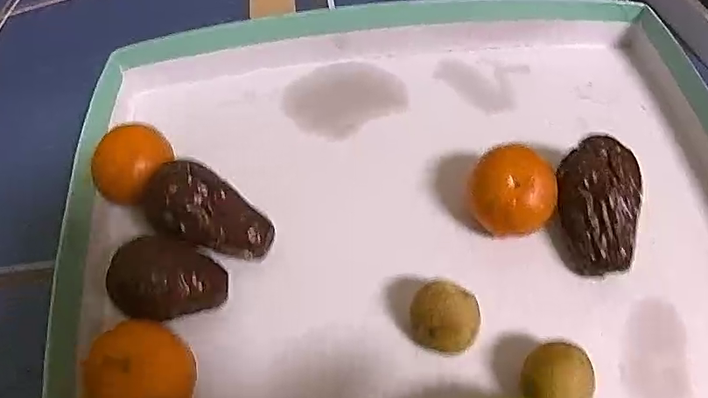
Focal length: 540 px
the dark wrinkled fruit near (186, 201)_width: 2.8 cm
range the shallow tray near (352, 122) to the dark wrinkled fruit near (186, 201): 8.8 cm
